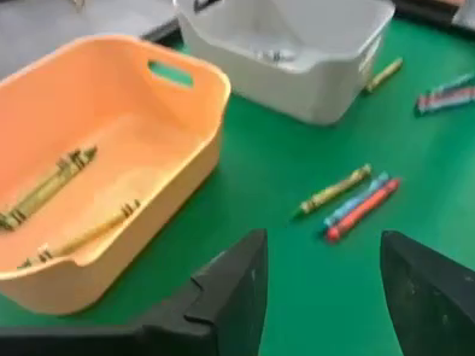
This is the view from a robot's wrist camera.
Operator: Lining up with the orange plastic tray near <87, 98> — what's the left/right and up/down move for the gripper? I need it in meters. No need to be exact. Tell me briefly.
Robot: Move 0.19 m to the left and 0.01 m up.
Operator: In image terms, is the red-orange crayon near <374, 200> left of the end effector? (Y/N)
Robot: N
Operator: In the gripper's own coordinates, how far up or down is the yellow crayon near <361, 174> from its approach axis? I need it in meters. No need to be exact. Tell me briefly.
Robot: Move the gripper 0.06 m down.
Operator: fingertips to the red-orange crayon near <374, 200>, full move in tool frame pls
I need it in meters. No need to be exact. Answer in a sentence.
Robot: The gripper should go 0.06 m to the right, 0.07 m down and 0.20 m forward.
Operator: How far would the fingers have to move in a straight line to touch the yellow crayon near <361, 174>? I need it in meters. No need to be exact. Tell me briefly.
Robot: roughly 0.24 m
